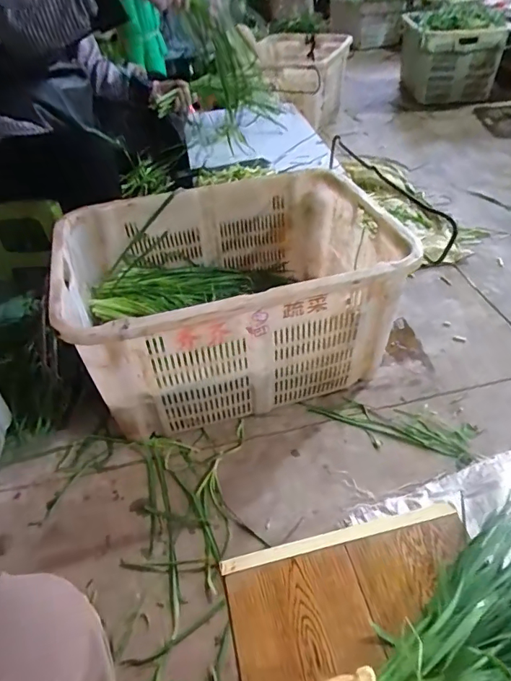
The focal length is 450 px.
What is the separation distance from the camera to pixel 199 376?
33.89 inches

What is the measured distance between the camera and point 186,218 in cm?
112.8

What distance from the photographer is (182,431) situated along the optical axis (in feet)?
3.233

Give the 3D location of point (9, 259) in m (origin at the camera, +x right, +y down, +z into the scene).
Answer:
(-0.815, -0.269, 1.501)

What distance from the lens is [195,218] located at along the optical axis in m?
1.143

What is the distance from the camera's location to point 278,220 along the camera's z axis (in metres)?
1.233

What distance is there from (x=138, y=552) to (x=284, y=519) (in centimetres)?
27.2

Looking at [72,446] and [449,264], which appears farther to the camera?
[449,264]

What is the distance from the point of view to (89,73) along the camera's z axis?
4.280 feet

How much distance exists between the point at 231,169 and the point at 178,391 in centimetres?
66.2

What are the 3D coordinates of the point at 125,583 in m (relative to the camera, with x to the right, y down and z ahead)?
(-0.223, 0.419, 0.780)

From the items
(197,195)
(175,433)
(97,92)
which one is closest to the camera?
(175,433)

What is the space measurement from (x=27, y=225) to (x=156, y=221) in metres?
0.517

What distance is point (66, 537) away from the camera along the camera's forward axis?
0.844m

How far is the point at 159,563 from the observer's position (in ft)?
2.642

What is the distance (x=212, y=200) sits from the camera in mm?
1128

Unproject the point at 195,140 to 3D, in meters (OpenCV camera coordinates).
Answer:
(-0.187, -0.621, 1.403)

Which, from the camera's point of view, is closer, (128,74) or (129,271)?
(129,271)

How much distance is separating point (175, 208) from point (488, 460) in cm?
87.2

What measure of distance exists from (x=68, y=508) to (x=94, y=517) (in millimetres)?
62

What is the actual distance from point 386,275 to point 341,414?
35.8 cm

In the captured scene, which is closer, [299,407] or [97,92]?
[299,407]

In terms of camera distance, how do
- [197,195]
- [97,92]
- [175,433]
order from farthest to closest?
[97,92]
[197,195]
[175,433]
